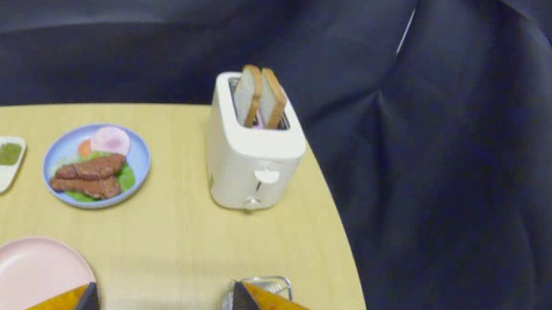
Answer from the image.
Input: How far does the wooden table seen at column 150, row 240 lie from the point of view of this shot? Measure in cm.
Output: I'd estimate 41.3 cm.
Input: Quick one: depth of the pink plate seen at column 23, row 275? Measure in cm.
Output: The pink plate seen at column 23, row 275 sits about 27.0 cm away.
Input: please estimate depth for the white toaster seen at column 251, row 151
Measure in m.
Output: The depth is 0.410 m.
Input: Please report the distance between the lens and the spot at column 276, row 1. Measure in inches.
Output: I'd estimate 26.2 in.
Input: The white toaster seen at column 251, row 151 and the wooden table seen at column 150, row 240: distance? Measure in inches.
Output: Somewhere around 8.9 in.
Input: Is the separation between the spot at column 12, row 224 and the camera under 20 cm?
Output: no
